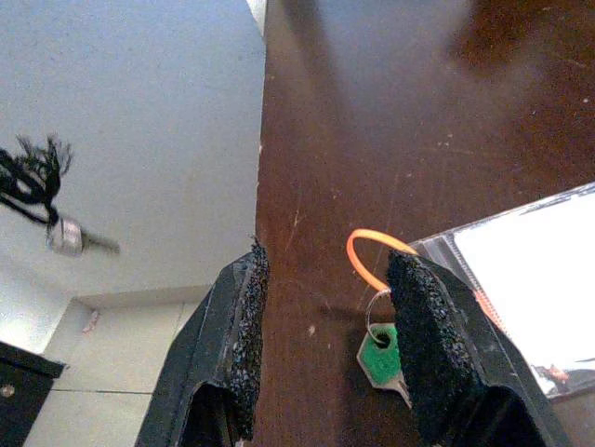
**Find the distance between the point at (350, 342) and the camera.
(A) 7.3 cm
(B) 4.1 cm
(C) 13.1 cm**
(C) 13.1 cm

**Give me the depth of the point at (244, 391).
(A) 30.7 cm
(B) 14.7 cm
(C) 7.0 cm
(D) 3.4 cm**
(C) 7.0 cm

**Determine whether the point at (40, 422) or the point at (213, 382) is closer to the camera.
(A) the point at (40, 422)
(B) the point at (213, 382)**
(B) the point at (213, 382)

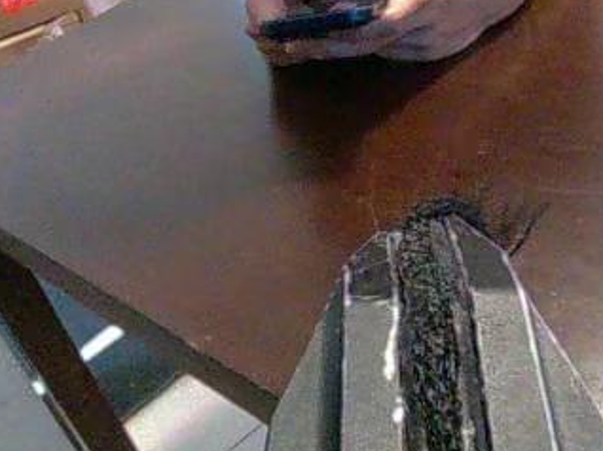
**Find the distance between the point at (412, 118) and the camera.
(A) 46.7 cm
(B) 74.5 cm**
(A) 46.7 cm

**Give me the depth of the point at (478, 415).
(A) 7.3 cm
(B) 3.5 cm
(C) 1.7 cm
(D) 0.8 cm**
(A) 7.3 cm

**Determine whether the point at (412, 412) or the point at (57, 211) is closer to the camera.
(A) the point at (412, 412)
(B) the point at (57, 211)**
(A) the point at (412, 412)

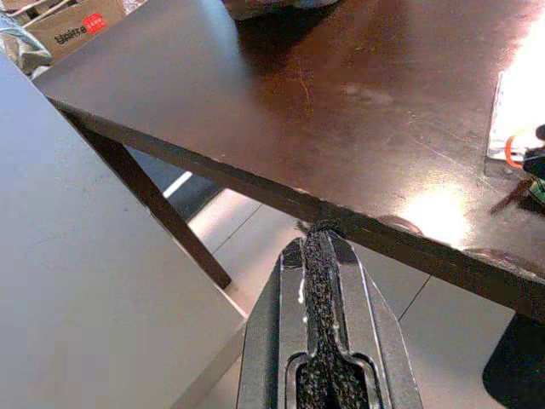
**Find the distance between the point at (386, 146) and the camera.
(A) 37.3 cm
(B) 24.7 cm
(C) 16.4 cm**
(B) 24.7 cm

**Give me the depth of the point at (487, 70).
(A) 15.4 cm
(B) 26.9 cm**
(B) 26.9 cm

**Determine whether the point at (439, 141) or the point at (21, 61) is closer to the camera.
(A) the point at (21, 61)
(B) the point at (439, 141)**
(B) the point at (439, 141)

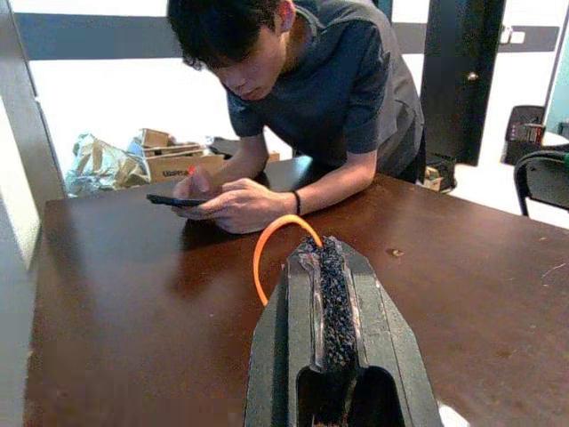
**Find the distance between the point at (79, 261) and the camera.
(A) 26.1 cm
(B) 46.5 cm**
(B) 46.5 cm

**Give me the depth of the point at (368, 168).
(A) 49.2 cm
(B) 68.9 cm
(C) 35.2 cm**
(B) 68.9 cm

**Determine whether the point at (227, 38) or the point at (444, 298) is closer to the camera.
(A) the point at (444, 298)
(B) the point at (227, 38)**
(A) the point at (444, 298)

